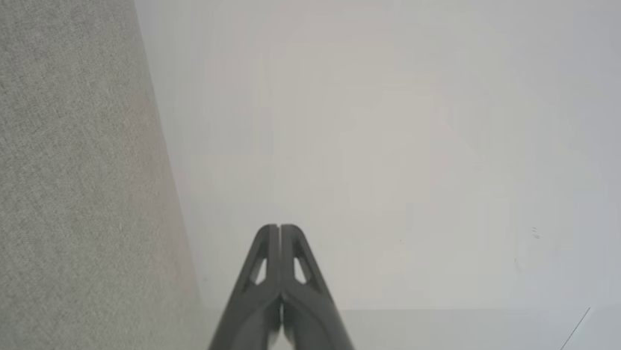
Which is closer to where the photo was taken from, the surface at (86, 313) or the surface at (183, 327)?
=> The surface at (86, 313).
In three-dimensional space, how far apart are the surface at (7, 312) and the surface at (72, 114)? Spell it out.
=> Four inches.
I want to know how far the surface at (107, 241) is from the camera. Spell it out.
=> Ten inches.
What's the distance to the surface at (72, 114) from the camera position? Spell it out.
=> Eight inches.
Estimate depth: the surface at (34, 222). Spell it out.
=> Seven inches.
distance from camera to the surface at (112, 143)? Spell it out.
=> Ten inches.
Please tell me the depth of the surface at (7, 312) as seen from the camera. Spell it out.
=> Six inches.
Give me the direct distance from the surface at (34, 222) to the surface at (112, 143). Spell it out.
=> Four inches.
